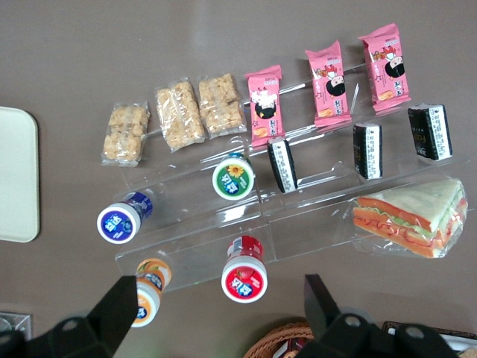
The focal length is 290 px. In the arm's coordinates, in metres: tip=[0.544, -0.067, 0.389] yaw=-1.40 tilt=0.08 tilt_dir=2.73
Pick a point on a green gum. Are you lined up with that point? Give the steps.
Green gum: at (233, 179)
Spot straight below the gripper: (243, 185)
Offset right in the picture: about -0.013 m
Offset up in the picture: about 0.009 m
Picture right, in the arm's axes = (cos(yaw), sin(yaw)) = (cos(-1.40), sin(-1.40)) = (0.170, -0.985)
Picture up, in the arm's axes = (-sin(yaw), cos(yaw)) = (0.985, 0.170)
Move = offset right * picture right + offset up * picture up = -0.013 * (0.170, -0.985) + 0.009 * (0.985, 0.170) = (0.007, 0.014) m
Goal = tip + move = (0.544, -0.067) + (0.007, 0.014) = (0.551, -0.053) m
Length of the move = sqrt(0.007^2 + 0.014^2) = 0.016 m
Lined up (within 0.02 m)? 0.016 < 0.02, so yes
